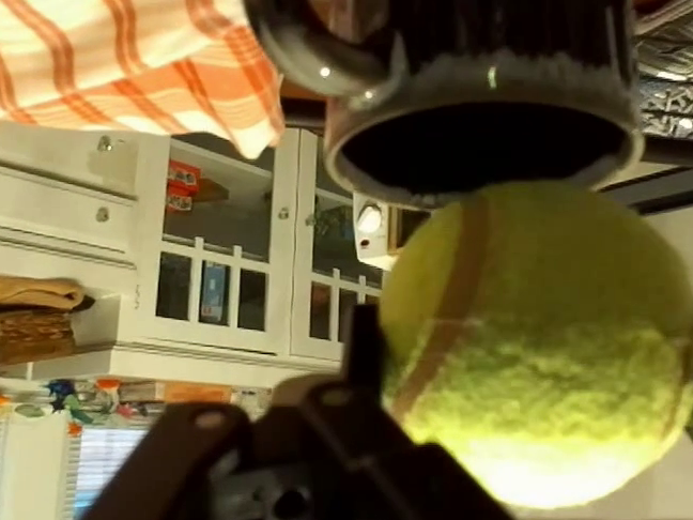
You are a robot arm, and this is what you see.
Quick one: depth of the ball at (535,305)? Tell me briefly.
13.1 centimetres, roughly.
Please report the distance between the lens and the surface at (184,350). Tell me briefly.
222.2 centimetres or so.
For this image, determine the depth of the surface at (610,251). Tell me briefly.
Somewhere near 13.5 centimetres.
Can you tell how far the surface at (481,329) is from the camera? Tell me briefly.
About 13.2 centimetres.
Give an estimate of the distance between the ball at (535,305) and the surface at (610,251). Tell me briefly.
~1.8 centimetres
Estimate how far from the lens the surface at (633,96) is. Tell me briefly.
16.6 centimetres or so.
depth from camera for the surface at (299,58)
Tell me briefly.
Roughly 14.9 centimetres from the viewpoint.
Estimate the distance from the camera to the surface at (133,366). Tell me briefly.
It's roughly 210.2 centimetres from the lens.
